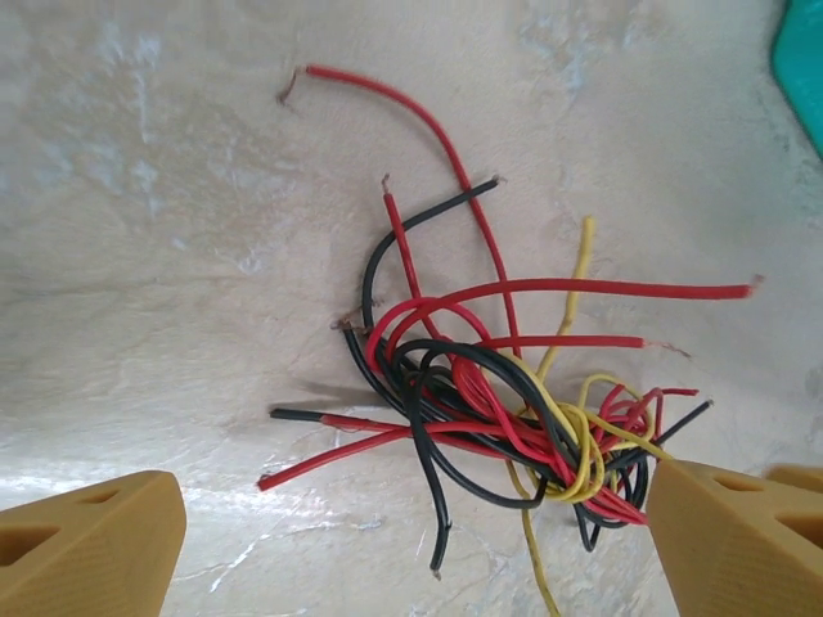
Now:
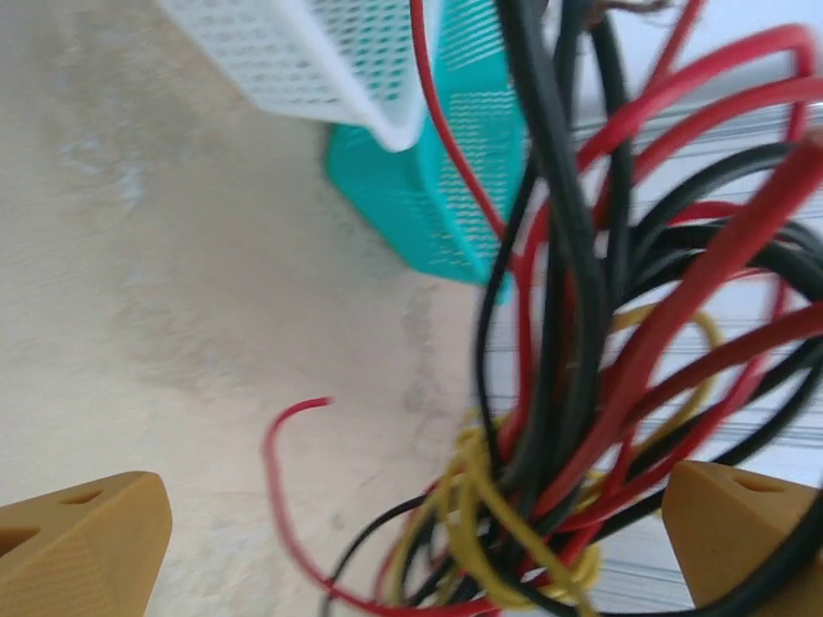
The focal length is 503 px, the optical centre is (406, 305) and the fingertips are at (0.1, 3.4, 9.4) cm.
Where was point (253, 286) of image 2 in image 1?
[674, 207]
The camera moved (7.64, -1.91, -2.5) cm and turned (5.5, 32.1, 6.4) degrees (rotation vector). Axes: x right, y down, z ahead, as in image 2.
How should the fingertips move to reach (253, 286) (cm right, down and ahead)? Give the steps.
Match in image 1: (674, 207)
Lens distortion: small
With the camera's turn undone = (674, 207) rotated by (-5.5, -32.1, -6.4) degrees = (361, 255)
Disparity in x = 361 - 253 = 108 px
Pixels from centre = 361 - 406 = -45 px
Depth = (focal length * move right - pixels from centre * move ahead) / disparity = (503 * 7.64 - (-45) * (-2.5)) / 108 = (3842.92 - 112.5) / 108 = 3730.42 / 108 = 34.5 cm
Right of the camera = (x - centre x) * depth / focal length = (253 - 406) * 34.5 / 503 = -10.5 cm
Down from the camera = (y - centre y) * depth / focal length = (286 - 305) * 34.5 / 503 = -1.3 cm
From the fingertips = (right, down, depth) - fingertips = (-10.5, -1.3, 34.5) - (0.1, 3.4, 9.4) = (-10.6, -4.7, 25.1) cm
Between the fingers? no
